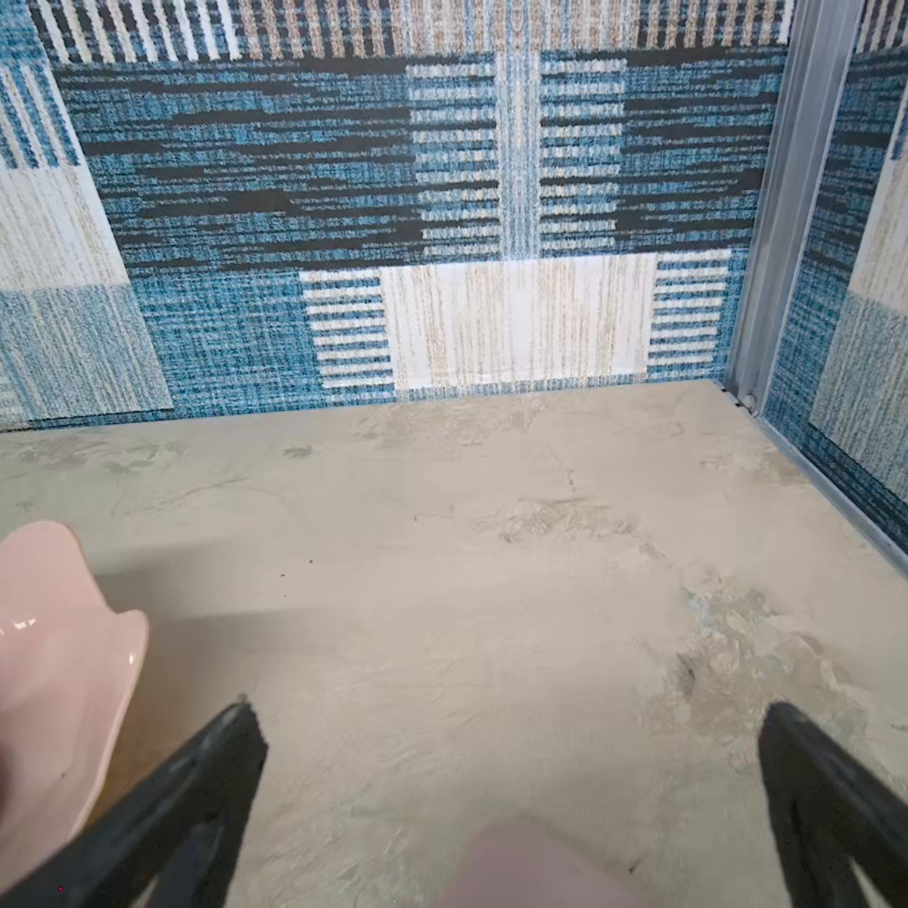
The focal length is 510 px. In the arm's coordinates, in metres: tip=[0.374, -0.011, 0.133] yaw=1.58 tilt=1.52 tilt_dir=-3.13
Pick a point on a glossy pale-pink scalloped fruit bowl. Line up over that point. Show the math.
Glossy pale-pink scalloped fruit bowl: pixel (50, 567)
Where the gripper would land: below the picture
Gap right in the picture ~ -0.203 m
Gap up in the picture ~ 0.115 m
Picture right, in the arm's axes = (cos(yaw), sin(yaw)) = (cos(1.58), sin(1.58)) = (-0.009, 1.000)
Picture up, in the arm's axes = (-sin(yaw), cos(yaw)) = (-1.000, -0.009)
Move = gap right * picture right + gap up * picture up = -0.203 * (-0.009, 1.000) + 0.115 * (-1.000, -0.009) = (-0.113, -0.204) m
Goal = tip + move = (0.374, -0.011) + (-0.113, -0.204) = (0.261, -0.215) m
Distance to move = sqrt((-0.113)**2 + (-0.204)**2) = 0.233 m
Lined up to begin with (within 0.02 m)? 0.233 >= 0.02, so no
